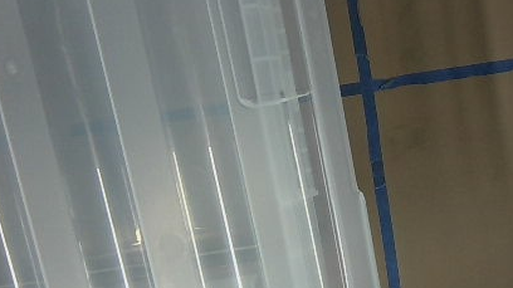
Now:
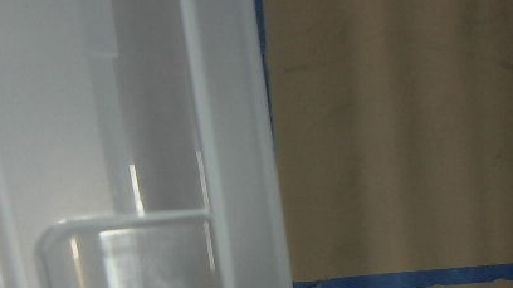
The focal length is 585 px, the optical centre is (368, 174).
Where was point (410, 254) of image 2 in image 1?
[452, 55]
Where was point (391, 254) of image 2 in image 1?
[439, 56]
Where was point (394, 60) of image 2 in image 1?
out of view
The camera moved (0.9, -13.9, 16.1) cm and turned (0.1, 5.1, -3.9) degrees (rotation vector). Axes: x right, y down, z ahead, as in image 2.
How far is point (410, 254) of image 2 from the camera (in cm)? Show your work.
Same point in image 1: (452, 55)
Lens distortion: small
Without the rotation = (452, 55) rotated by (-0.1, -5.1, 3.9) degrees = (407, 61)
Shift in y = 61 - 254 = -193 px
Pixels from centre = 61 - 174 = -113 px
Depth = (focal length × move down - pixels from centre × move ahead) / shift = (585 × (-13.9) - (-113) × 16.1) / (-193) = (-8131.5 - (-1819.3)) / (-193) = -6312.2 / (-193) = 32.7 cm
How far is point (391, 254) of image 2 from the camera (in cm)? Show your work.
Same point in image 1: (439, 56)
Lens distortion: small
Without the rotation = (439, 56) rotated by (-0.1, -5.1, 3.9) degrees = (394, 61)
Shift in y = 61 - 254 = -193 px
Pixels from centre = 61 - 174 = -113 px
Depth = (focal length × move down - pixels from centre × move ahead) / shift = (585 × (-13.9) - (-113) × 16.1) / (-193) = (-8131.5 - (-1819.3)) / (-193) = -6312.2 / (-193) = 32.7 cm
